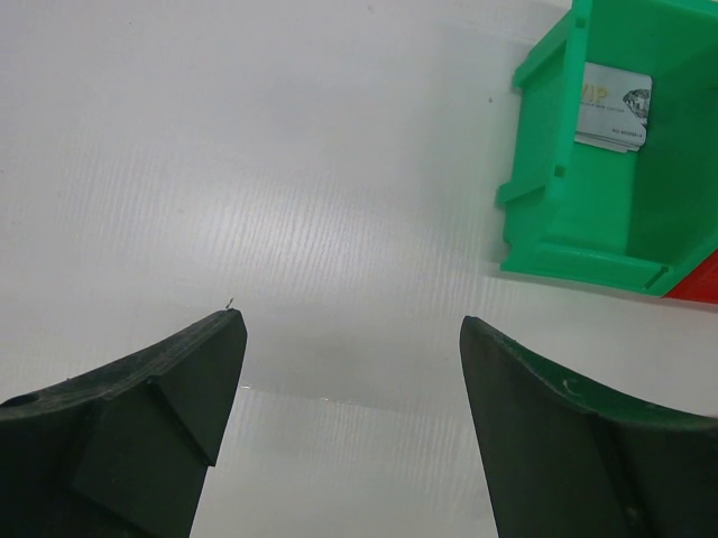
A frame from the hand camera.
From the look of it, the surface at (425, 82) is 324 mm from the camera.
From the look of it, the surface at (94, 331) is 286 mm from the camera.
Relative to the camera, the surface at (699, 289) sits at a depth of 298 mm.
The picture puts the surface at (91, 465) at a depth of 68 mm.
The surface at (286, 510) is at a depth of 297 mm.
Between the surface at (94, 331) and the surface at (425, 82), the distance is 289 mm.
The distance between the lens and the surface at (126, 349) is 288 mm.
